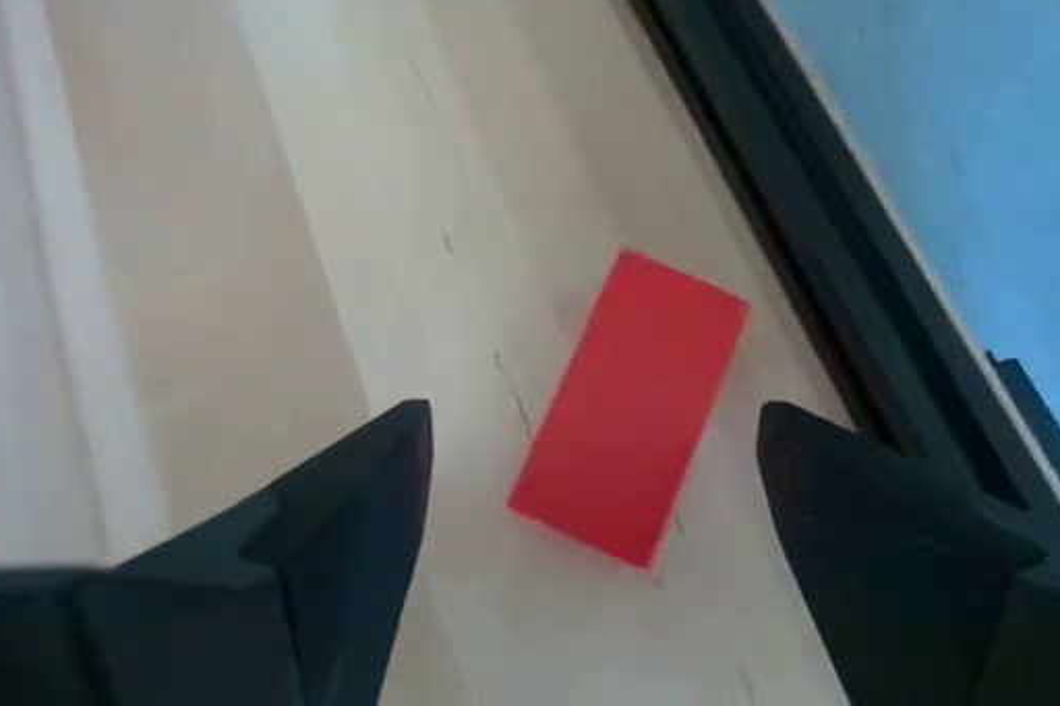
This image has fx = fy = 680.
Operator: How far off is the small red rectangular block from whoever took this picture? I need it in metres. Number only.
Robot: 0.132
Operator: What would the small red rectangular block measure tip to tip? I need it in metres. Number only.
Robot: 0.056
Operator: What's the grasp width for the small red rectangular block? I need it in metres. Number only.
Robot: 0.029
